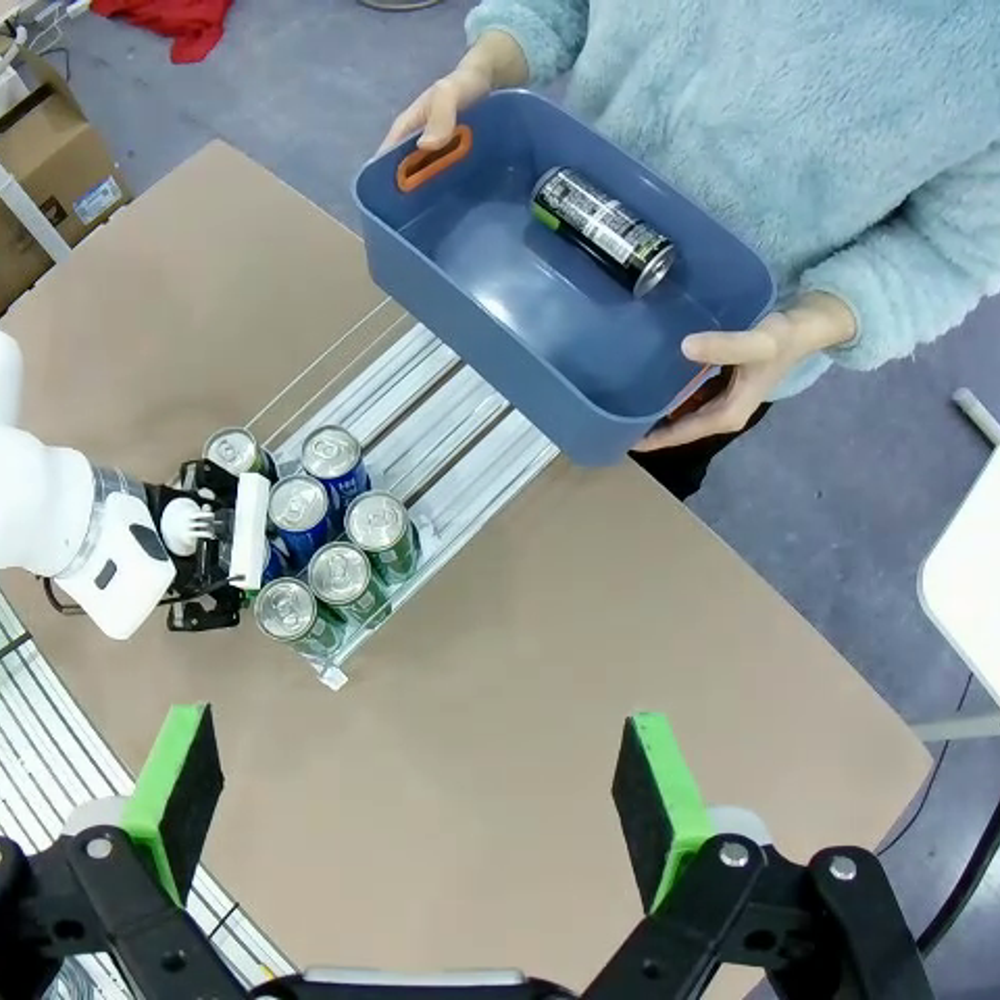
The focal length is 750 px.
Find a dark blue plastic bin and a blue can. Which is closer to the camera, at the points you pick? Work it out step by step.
Dark blue plastic bin: at (584, 355), depth ≈ 57.4 cm
Blue can: at (330, 457), depth ≈ 63.4 cm
Comparison: 57.4 < 63.4
Closer to the camera: dark blue plastic bin
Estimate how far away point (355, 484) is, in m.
0.653
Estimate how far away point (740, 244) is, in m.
0.492
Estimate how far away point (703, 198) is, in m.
0.548
